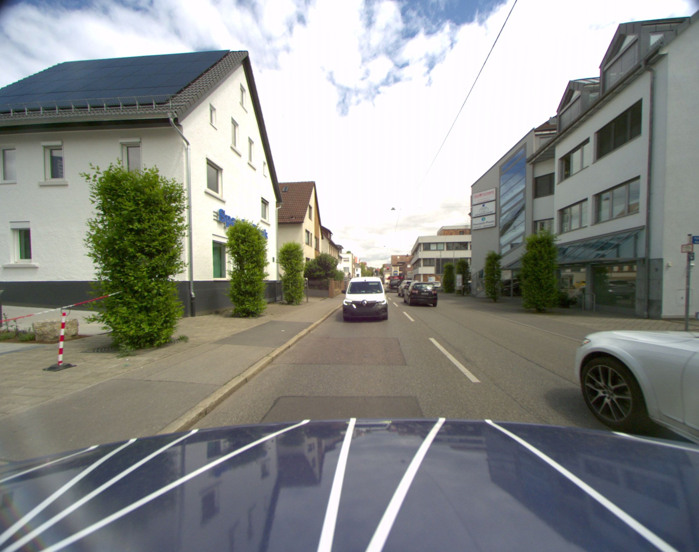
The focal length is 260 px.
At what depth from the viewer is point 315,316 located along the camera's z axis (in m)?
11.8

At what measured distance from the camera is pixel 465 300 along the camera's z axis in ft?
73.2

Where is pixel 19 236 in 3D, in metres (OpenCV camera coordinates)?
(-12.75, -1.51, 10.41)

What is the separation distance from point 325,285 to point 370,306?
14.4 metres

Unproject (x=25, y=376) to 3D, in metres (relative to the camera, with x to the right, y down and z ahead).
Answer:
(-5.11, 1.60, 4.16)

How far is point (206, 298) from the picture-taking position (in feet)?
35.2

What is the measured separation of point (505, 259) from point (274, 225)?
1801cm

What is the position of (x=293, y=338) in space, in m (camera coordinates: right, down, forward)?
(-1.59, 1.76, 7.34)

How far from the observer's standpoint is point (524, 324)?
1025 centimetres

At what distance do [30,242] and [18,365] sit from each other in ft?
28.2

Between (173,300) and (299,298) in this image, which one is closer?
(173,300)

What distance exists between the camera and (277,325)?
9176mm

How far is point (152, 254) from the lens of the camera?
5300 millimetres

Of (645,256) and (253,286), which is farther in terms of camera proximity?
(645,256)

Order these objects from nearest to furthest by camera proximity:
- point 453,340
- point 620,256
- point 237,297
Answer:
point 453,340, point 237,297, point 620,256

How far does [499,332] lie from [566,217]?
12.9 m

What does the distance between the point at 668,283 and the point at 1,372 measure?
61.9ft

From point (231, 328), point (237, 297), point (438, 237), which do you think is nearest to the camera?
point (231, 328)

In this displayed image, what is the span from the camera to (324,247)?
40.5 metres

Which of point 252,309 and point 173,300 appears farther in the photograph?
point 252,309

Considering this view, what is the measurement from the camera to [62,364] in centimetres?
473

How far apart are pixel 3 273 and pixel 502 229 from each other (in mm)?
28264

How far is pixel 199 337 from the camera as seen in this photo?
715cm
